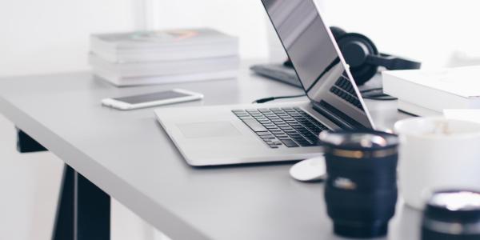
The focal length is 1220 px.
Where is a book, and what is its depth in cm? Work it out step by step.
Location: (166, 66)
Edge pixels: (94, 66), (238, 65)
Span in the image = √((238 - 94)² + (66 - 65)²) = 144 px
Actual span ≈ 23.2 cm
Distance = focal length × actual span / span in the image = 1220 × 23.2 / 144 = 196.6 cm
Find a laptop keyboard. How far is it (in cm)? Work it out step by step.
Location: (282, 126)
Edge pixels: (232, 111), (327, 129)
Span in the image = √((327 - 232)² + (129 - 111)²) = 97 px
Actual span ≈ 12.0 cm
Distance = focal length × actual span / span in the image = 1220 × 12.0 / 97 = 150.9 cm
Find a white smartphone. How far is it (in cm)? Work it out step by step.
Location: (152, 99)
Edge pixels: (102, 103), (202, 94)
Span in the image = √((202 - 102)² + (103 - 94)²) = 100 px
Actual span ≈ 14.6 cm
Distance = focal length × actual span / span in the image = 1220 × 14.6 / 100 = 178.1 cm
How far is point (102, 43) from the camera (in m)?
1.984
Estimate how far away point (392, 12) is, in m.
2.548
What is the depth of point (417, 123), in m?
1.203
